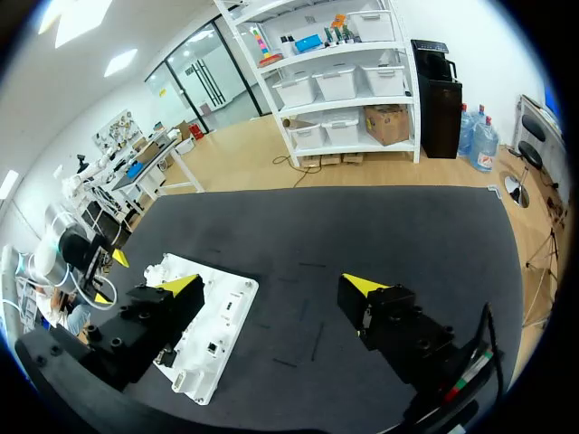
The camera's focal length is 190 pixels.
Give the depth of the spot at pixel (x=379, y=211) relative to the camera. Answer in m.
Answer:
0.304 m.
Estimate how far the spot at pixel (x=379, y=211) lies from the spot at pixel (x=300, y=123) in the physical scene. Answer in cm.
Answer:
141.5 cm.
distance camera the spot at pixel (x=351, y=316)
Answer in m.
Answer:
0.087 m.
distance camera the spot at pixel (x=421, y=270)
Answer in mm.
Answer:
207 mm.
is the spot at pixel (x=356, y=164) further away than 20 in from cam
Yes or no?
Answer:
Yes.
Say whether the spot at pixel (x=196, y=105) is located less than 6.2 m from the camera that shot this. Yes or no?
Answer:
Yes.
